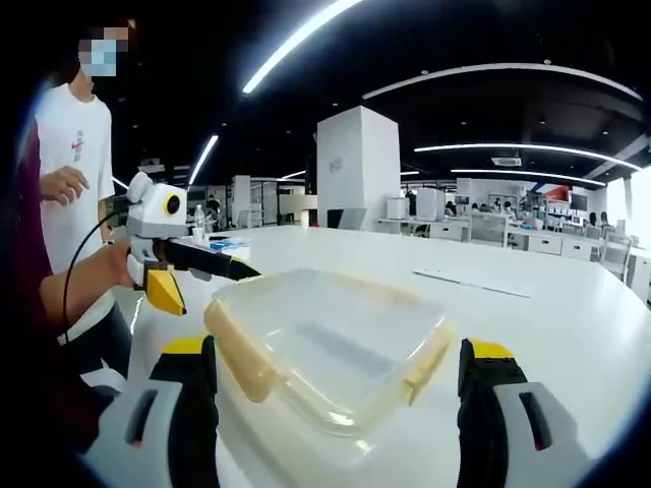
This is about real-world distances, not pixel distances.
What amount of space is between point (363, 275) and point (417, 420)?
1.302ft

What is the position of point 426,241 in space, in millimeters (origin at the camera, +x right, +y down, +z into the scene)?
(431, -29, 985)

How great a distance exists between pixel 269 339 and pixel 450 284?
1.247 feet

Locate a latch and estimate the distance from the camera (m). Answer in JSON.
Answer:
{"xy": [239, 356], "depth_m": 0.105}

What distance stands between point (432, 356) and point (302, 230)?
1491 millimetres

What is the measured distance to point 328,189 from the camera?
144.14 inches

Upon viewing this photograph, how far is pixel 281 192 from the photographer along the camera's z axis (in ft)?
19.081

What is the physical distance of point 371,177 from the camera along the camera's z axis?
10.504ft

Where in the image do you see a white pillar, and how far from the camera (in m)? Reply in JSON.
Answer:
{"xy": [356, 173], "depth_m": 3.167}

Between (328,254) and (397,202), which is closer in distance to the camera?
(328,254)

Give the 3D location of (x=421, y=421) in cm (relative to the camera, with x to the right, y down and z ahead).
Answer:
(6.7, 14.0, 12.1)

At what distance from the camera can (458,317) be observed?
0.921 ft

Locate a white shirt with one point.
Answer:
[90, 130]

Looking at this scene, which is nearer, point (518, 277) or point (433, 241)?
point (518, 277)

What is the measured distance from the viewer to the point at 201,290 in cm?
40.1

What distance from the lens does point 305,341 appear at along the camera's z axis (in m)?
0.250

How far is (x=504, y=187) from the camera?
500.5 centimetres

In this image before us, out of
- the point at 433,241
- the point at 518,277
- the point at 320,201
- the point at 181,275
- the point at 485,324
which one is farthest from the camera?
the point at 320,201

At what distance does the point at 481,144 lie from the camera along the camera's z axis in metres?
3.691

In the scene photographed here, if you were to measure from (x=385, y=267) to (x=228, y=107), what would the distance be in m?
3.908
